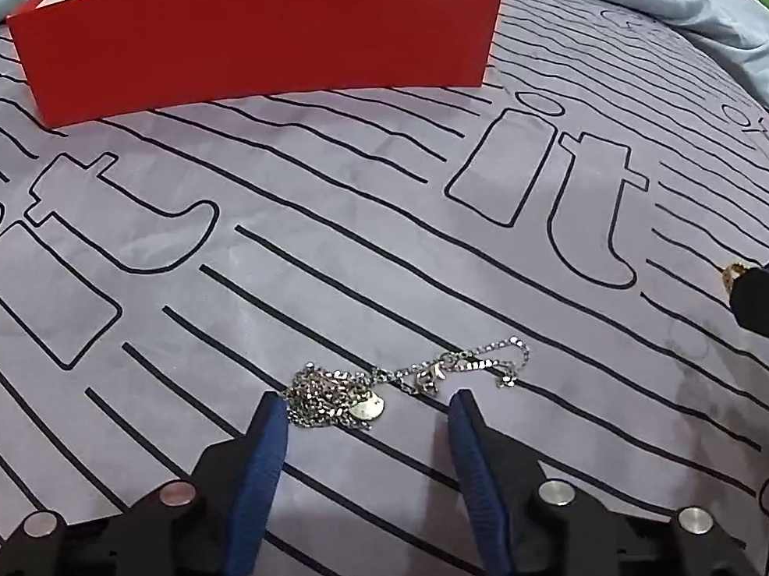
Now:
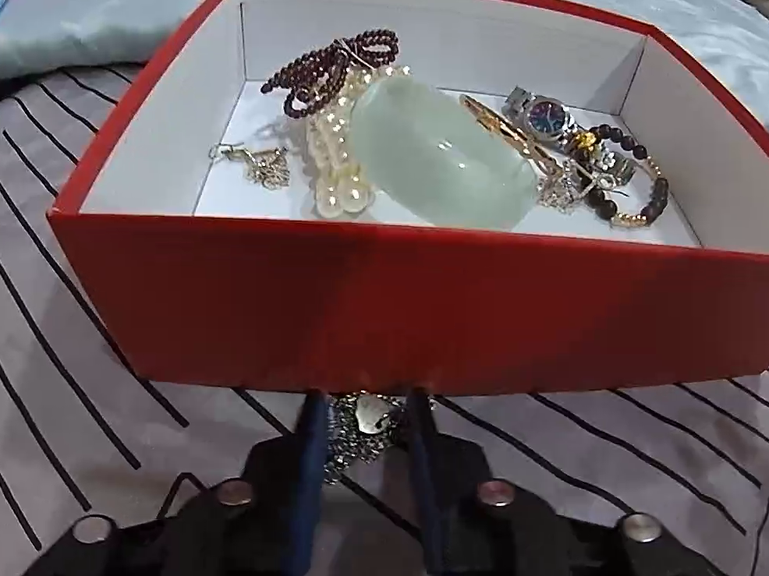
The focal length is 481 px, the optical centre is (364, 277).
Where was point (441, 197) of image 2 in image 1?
hidden
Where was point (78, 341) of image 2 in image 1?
[17, 124]
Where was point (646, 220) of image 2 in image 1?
hidden
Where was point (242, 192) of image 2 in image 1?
hidden
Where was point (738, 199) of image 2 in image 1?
out of view
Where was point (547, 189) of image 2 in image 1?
hidden
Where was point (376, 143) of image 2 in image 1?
out of view
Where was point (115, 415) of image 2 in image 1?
[32, 145]
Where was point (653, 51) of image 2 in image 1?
out of view
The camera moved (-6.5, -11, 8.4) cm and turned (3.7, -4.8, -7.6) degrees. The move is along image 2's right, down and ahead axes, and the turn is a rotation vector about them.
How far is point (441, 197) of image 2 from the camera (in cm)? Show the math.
Same point in image 1: hidden, so can't triangulate
Estimated depth ≈ 14.2 cm
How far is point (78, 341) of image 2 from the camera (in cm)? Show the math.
Same point in image 1: (17, 124)
Lens distortion: too large to triangulate
Estimated depth ≈ 13.1 cm
